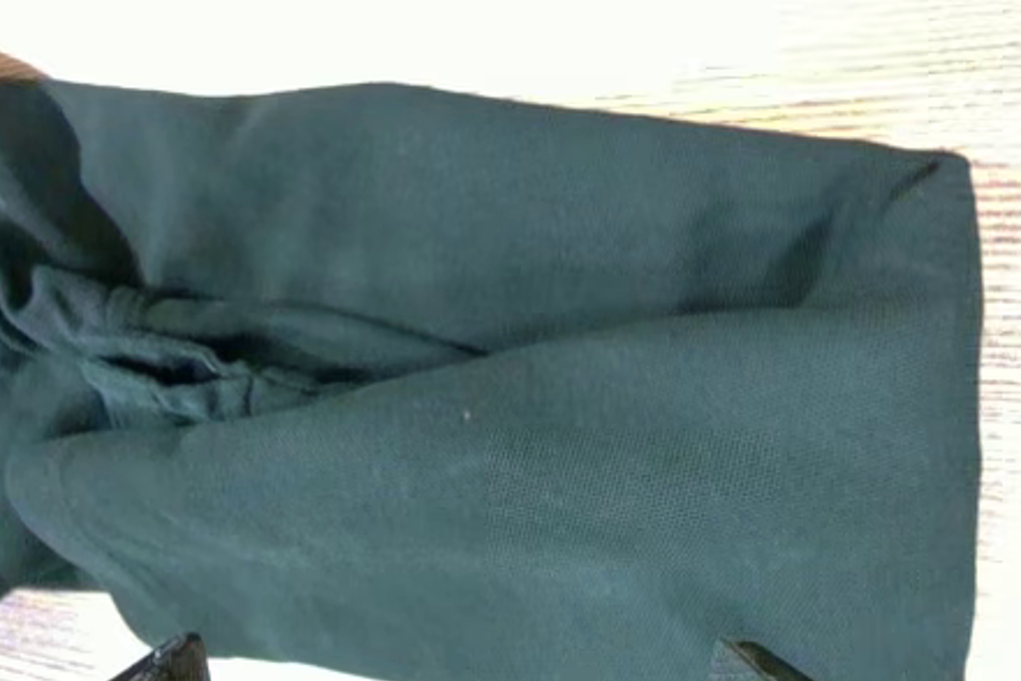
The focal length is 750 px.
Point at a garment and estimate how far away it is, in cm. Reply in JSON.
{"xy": [454, 385], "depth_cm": 17.3}
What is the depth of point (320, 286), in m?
0.202
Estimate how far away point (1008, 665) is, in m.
0.168
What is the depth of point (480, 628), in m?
0.191
